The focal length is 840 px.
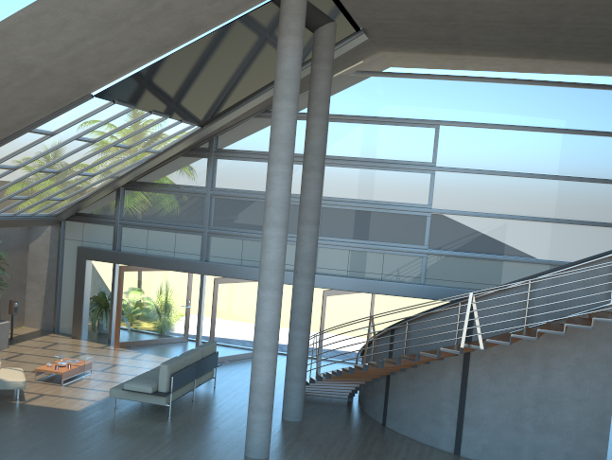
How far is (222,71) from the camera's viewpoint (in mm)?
14474

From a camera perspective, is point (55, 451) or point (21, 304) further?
point (21, 304)

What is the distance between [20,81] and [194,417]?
6.39 metres

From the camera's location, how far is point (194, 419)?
14164mm

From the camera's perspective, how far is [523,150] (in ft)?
58.9

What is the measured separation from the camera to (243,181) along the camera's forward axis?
1899 centimetres

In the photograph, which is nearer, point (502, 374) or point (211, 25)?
point (211, 25)

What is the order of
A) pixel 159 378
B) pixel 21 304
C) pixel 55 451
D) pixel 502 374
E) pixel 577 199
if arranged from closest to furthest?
pixel 55 451, pixel 502 374, pixel 159 378, pixel 577 199, pixel 21 304

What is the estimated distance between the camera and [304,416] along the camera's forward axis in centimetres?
1503

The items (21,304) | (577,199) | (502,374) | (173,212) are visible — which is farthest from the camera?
(21,304)

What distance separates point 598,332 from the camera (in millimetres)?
12614

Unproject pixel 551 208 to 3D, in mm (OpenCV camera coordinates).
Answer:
(5138, -437, 17946)

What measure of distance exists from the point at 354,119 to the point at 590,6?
631 centimetres

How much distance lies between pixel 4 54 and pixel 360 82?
9.62m

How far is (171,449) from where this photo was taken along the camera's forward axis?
1246 centimetres

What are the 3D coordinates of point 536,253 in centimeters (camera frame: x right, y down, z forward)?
(485, 50, 1801)

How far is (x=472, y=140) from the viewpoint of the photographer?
18.0 meters

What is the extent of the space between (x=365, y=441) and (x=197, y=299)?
16.4 m

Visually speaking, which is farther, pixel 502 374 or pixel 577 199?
pixel 577 199

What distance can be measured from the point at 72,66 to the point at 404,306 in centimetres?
2313

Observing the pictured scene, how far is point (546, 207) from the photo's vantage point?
17.9 metres

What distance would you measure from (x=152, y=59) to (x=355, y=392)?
7.47 meters

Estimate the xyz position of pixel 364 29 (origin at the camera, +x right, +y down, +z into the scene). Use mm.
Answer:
(1084, -3725, 15892)
